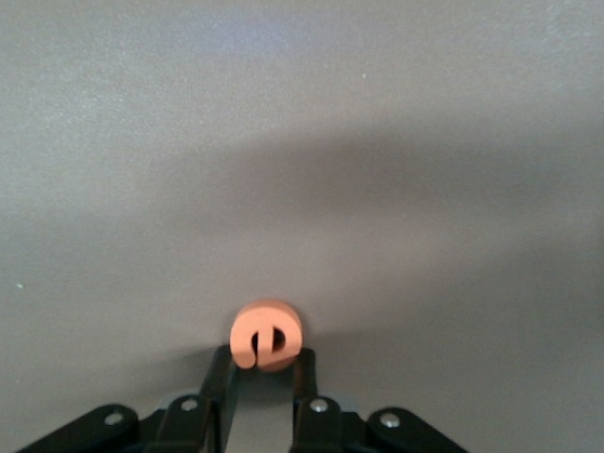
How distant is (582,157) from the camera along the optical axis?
0.143 m

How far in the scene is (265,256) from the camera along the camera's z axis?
15.0 cm

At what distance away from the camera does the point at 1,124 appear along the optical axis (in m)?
0.141

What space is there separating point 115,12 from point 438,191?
0.123 meters

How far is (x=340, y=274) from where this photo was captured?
15.1 centimetres

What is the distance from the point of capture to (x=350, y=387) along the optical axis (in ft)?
0.529

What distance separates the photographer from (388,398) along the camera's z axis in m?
0.162

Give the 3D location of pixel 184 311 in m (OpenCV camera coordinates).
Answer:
(-0.044, 0.032, 0.155)

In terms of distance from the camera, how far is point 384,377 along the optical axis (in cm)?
16.0

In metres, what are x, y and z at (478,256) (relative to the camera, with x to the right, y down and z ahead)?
(0.063, 0.011, 0.150)

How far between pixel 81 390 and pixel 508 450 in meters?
0.170

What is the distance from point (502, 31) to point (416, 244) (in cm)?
7.5

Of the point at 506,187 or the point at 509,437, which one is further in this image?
the point at 509,437

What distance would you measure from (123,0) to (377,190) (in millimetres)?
104

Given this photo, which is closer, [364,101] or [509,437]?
[364,101]

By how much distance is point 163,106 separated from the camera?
139 mm

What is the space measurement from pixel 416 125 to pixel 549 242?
0.209ft

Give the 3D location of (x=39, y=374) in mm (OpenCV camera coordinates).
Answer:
(-103, 58, 160)

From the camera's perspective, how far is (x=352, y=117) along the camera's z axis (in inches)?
5.51

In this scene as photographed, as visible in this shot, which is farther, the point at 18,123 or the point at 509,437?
the point at 509,437

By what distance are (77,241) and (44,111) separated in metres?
0.046
